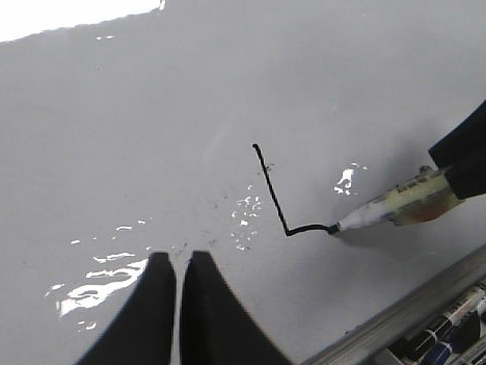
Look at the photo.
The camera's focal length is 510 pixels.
Input: After a 10 inches push forward along its pointing axis, is the end effector still shy of the whiteboard at (55, 123)?
Output: No
Input: is the whiteboard at (55, 123) left of the jaws
Output: Yes
